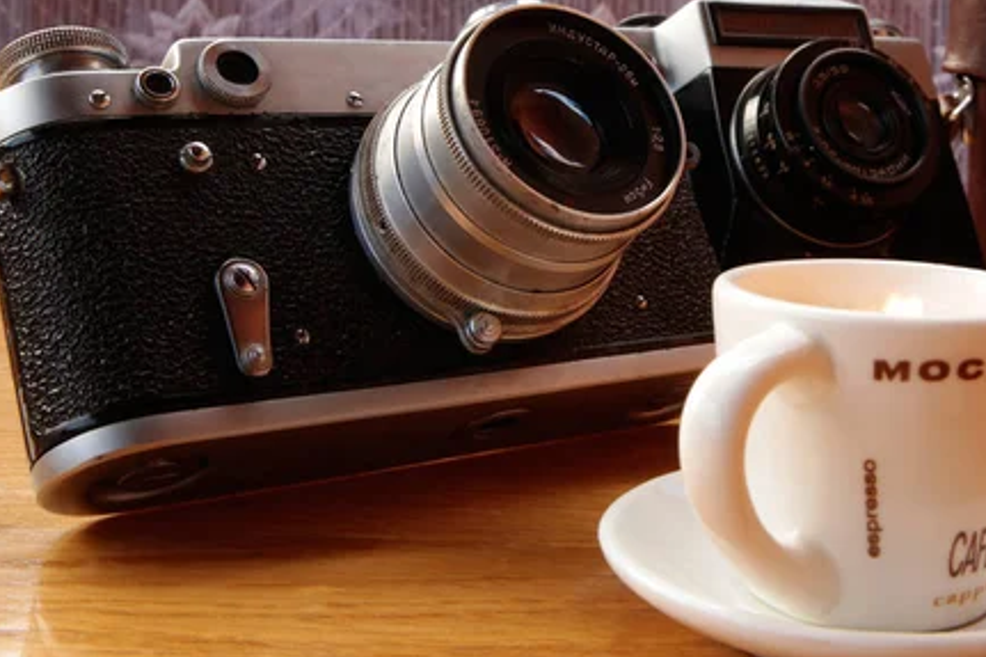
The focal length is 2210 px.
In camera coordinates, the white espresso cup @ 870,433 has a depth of 15.3 inches.
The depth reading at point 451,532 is 18.5 inches.
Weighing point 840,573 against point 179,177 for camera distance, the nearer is point 840,573.
